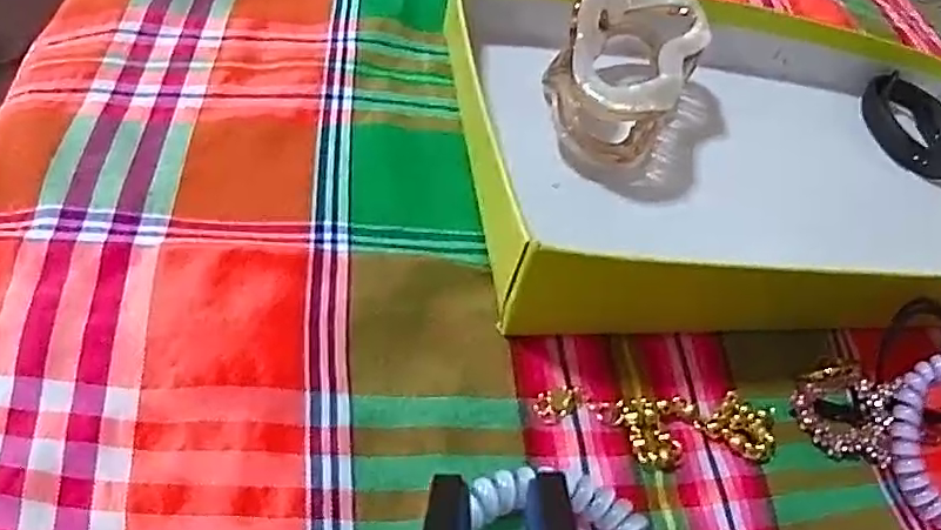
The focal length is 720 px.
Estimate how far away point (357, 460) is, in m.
0.163
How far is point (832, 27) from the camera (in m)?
0.300
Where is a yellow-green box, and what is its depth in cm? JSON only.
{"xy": [774, 214], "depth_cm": 24.6}
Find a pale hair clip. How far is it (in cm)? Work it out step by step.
Pixel: (618, 123)
Edges: (565, 45), (681, 94)
Apparent span = sqrt((681 - 565)**2 + (94 - 45)**2) = 126 px
Physical span ~ 4.1 cm
Depth = focal length * physical span / apparent span = 720 * 4.1 / 126 = 23.4 cm
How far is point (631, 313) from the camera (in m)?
0.191
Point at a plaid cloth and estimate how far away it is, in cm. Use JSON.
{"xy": [194, 351], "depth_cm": 16.7}
